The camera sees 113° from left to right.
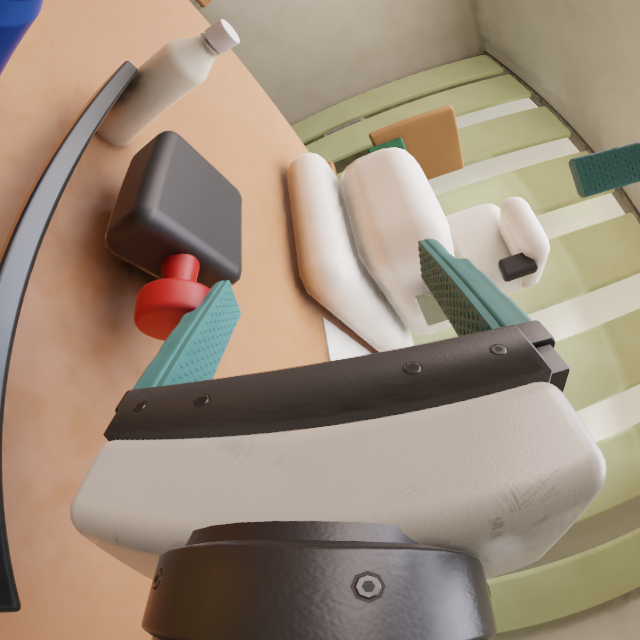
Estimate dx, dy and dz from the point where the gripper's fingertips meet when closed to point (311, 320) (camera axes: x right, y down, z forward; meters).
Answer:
(-0.017, 0.025, 0.334)

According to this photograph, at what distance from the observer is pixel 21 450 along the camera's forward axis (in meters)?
0.11

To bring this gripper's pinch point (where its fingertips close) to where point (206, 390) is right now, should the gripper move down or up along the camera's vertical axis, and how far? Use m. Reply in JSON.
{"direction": "down", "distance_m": 0.042}

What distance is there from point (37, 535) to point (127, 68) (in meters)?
0.30

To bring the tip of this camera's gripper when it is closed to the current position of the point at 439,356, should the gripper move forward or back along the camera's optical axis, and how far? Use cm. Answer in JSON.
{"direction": "back", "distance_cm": 11.5}

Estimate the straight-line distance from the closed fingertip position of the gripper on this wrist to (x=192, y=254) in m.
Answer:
0.09

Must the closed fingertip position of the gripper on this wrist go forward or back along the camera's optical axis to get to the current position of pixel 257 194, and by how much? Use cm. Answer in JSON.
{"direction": "forward", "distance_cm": 28.8}

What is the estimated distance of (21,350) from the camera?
0.12 m

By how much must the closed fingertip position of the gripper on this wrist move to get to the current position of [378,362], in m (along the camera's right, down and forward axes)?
(0.010, 0.034, -0.111)

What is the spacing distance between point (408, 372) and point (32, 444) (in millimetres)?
185

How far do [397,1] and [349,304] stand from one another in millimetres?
3630

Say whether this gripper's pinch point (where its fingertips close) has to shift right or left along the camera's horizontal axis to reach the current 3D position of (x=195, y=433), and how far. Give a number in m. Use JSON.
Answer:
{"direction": "left", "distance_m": 0.031}

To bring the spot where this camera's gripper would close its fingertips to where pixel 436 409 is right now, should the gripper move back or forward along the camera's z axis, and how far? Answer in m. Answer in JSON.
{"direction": "back", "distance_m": 0.128}

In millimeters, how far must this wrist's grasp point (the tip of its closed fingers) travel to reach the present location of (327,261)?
300

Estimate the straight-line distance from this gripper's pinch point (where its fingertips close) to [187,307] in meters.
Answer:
0.08

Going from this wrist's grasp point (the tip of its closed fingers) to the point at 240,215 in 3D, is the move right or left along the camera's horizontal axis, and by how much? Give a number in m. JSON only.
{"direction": "left", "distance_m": 0.068}

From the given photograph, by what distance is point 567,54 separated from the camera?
130.9cm

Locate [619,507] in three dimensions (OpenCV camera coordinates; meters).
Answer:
(1.766, 1.105, 1.085)

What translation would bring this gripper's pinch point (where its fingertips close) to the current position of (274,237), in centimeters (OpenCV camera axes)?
(-7.3, -10.3, 29.9)

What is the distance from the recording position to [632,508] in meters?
1.03
